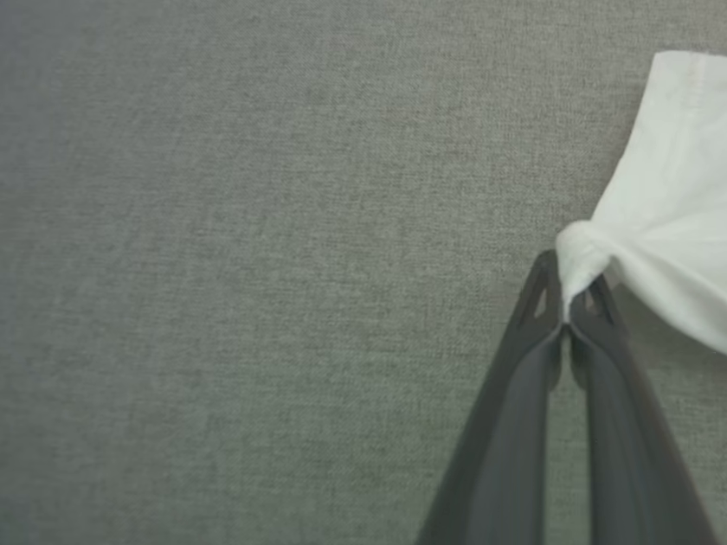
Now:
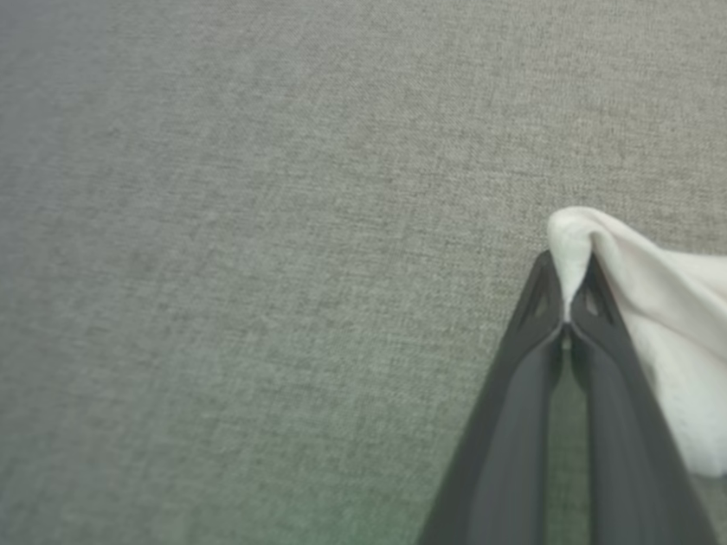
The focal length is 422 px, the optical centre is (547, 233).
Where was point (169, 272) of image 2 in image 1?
[335, 100]
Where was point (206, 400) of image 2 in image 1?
[386, 167]
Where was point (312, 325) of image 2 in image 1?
[444, 122]
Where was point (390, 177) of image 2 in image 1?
[473, 33]
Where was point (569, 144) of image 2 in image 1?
[595, 5]
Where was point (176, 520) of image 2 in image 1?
[385, 231]
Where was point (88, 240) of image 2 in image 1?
[266, 88]
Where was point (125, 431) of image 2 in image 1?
[336, 190]
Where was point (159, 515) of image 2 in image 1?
[372, 230]
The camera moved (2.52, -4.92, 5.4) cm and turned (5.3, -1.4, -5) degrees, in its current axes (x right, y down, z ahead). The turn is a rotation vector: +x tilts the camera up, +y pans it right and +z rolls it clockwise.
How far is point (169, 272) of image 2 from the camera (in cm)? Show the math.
In image 1: (335, 100)
Lens distortion: too large to triangulate
Depth ≈ 10.1 cm
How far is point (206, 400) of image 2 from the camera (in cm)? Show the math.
In image 1: (386, 167)
Lens distortion: too large to triangulate
Depth ≈ 8.8 cm
